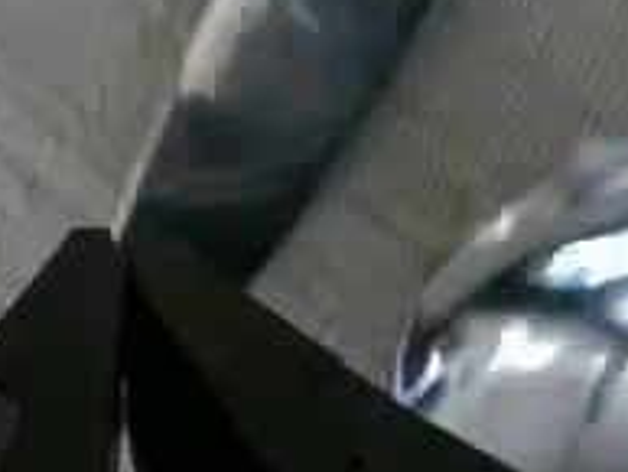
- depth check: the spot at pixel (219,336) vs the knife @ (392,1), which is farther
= knife @ (392,1)
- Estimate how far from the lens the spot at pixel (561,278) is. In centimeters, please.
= 11.4
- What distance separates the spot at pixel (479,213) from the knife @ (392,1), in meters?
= 0.023
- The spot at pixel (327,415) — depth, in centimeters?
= 7.2
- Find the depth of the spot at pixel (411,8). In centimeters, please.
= 10.9
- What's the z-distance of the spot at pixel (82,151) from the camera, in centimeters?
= 11.7
